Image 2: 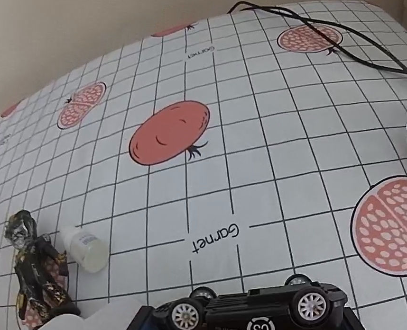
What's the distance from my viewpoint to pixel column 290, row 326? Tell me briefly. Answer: It's roughly 79 mm from the lens.
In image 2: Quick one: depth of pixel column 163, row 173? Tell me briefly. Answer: The camera is 213 mm from pixel column 163, row 173.
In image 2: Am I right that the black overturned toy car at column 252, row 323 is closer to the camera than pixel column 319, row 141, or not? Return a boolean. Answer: true
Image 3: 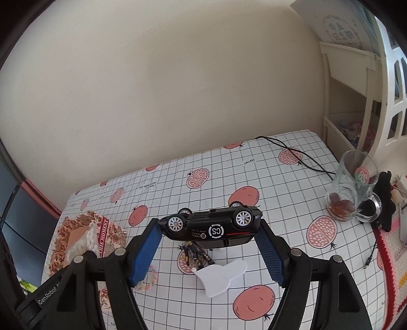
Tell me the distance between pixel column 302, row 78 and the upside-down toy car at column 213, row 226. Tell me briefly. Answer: ~516 mm
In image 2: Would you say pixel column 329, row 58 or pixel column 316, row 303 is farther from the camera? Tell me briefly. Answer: Pixel column 329, row 58 is the more distant one.
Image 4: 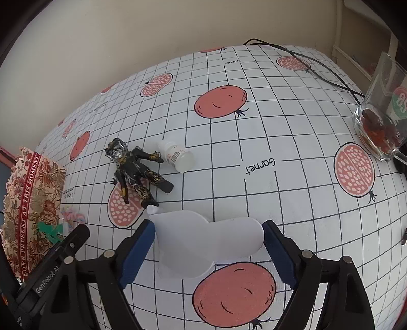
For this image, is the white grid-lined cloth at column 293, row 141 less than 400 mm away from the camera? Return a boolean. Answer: true
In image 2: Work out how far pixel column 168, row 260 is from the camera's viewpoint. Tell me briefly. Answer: It's about 171 mm away.
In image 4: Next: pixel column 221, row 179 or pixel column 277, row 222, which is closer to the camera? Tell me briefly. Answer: Pixel column 277, row 222.
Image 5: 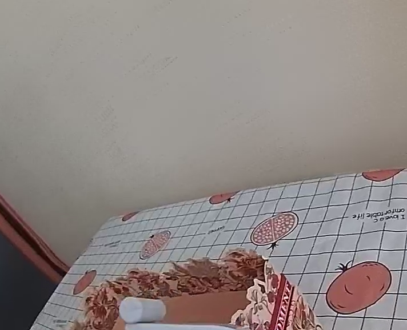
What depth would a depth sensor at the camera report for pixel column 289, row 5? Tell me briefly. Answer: It's roughly 453 mm from the lens.
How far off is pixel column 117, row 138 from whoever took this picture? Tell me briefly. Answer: About 813 mm.
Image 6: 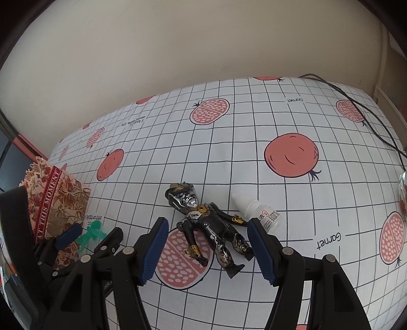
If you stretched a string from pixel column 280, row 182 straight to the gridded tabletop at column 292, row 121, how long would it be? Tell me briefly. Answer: About 100 mm apart.
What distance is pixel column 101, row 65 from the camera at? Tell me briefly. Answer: The depth is 290 mm.
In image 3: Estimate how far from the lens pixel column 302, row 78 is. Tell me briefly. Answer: Somewhere near 342 mm.
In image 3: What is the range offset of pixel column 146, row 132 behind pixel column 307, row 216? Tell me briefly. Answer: Looks like 262 mm.
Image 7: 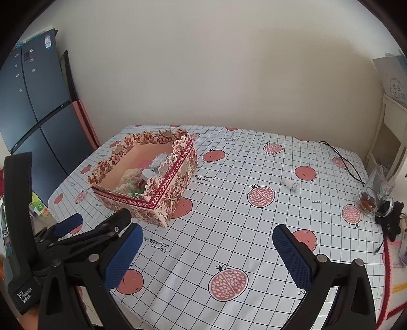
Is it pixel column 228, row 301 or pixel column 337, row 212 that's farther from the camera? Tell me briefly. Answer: My answer is pixel column 337, row 212.
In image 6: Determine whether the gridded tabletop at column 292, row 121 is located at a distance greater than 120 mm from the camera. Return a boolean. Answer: true
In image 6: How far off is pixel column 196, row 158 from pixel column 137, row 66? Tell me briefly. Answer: 349 mm
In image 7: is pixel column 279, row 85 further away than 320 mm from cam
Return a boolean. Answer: true
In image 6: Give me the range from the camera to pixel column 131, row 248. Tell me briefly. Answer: Around 74 mm.
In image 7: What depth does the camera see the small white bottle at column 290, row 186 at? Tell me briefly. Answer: I'd estimate 361 mm.
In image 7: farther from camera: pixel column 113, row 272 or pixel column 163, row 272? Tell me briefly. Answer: Probably pixel column 163, row 272.
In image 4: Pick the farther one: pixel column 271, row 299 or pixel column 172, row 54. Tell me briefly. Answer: pixel column 172, row 54
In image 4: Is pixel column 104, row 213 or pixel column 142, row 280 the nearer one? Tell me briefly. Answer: Pixel column 142, row 280 sits closer.
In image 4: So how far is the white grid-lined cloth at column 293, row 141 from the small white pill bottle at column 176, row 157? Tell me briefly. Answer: I get 117 mm.
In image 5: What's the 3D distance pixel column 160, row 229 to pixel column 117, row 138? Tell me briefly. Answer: My estimate is 262 mm.
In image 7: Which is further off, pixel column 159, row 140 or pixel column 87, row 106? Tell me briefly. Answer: Pixel column 87, row 106 is the more distant one.
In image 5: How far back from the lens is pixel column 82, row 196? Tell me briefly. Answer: Maybe 1074 mm.
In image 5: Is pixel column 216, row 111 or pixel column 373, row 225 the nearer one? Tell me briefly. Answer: pixel column 373, row 225
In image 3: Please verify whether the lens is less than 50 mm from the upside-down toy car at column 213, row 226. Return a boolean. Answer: false
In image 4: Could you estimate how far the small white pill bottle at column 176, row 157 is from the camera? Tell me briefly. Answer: I'd estimate 139 mm.
